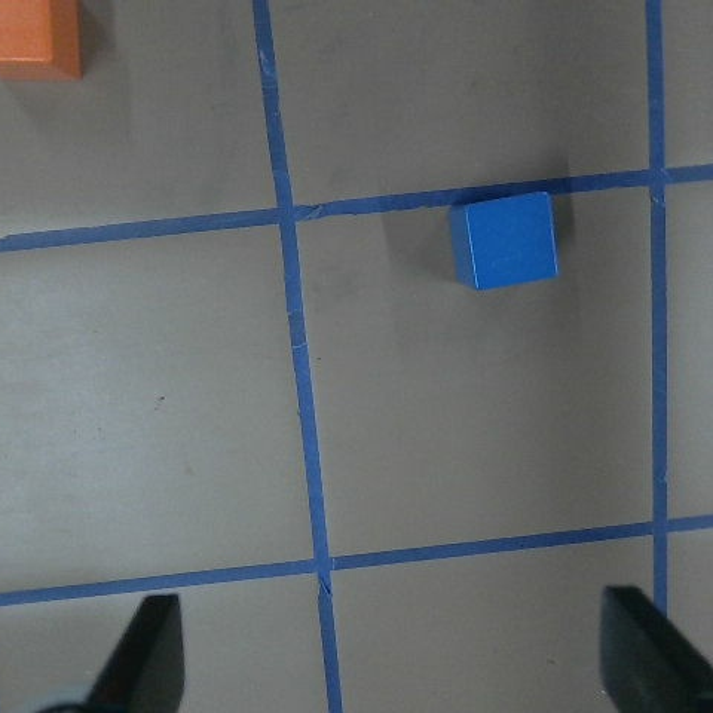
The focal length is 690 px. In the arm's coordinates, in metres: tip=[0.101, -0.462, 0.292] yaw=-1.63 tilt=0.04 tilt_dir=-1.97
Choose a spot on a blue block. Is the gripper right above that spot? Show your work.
Blue block: at (502, 238)
Going straight down, the gripper lands at: (339, 393)
Offset right in the picture ≈ 0.093 m
Offset up in the picture ≈ 0.096 m
Picture right, in the arm's axes = (cos(yaw), sin(yaw)) = (cos(-1.63), sin(-1.63)) = (-0.059, -0.998)
Picture up, in the arm's axes = (-sin(yaw), cos(yaw)) = (0.998, -0.059)
Move = offset right * picture right + offset up * picture up = 0.093 * (-0.059, -0.998) + 0.096 * (0.998, -0.059) = (0.090, -0.098) m
New position = tip + move = (0.101, -0.462) + (0.090, -0.098) = (0.191, -0.560) m
Distance to move = sqrt(0.090^2 + (-0.098)^2) = 0.133 m
Lined up (within 0.02 m)? 0.133 >= 0.02, so no
